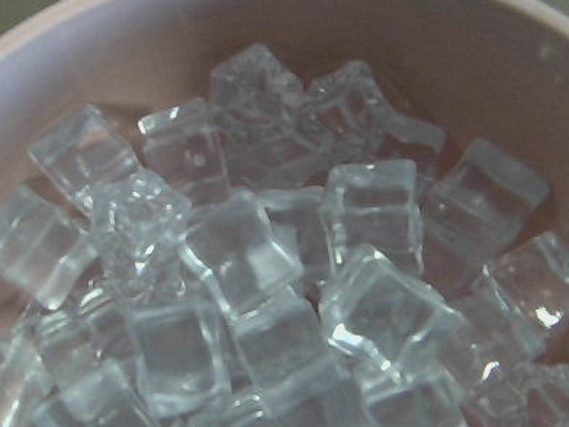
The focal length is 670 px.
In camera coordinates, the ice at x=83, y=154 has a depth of 0.172 m.
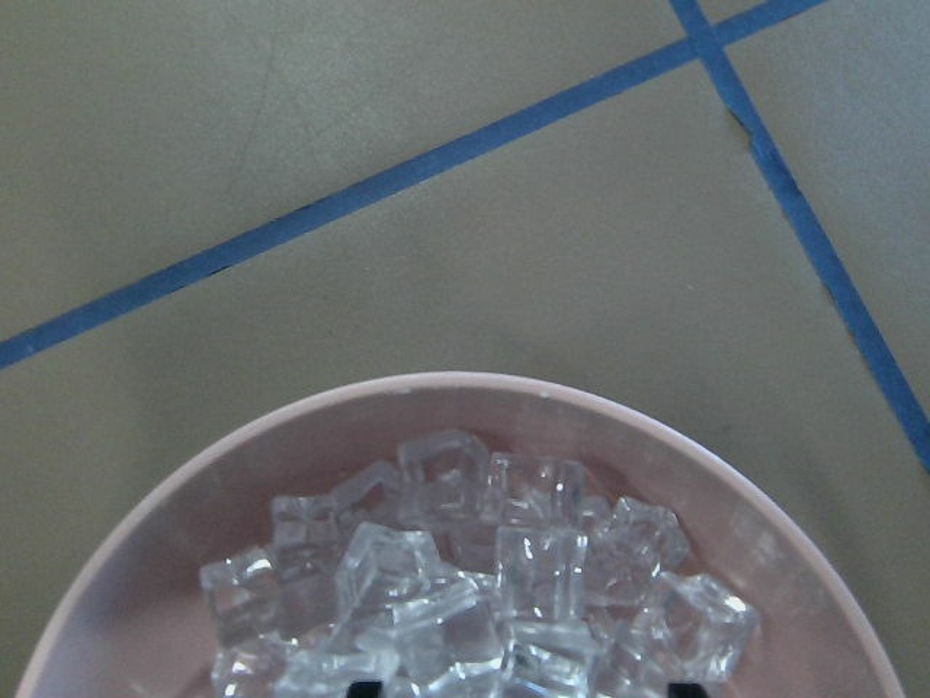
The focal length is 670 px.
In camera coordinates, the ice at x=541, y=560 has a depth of 0.187 m.
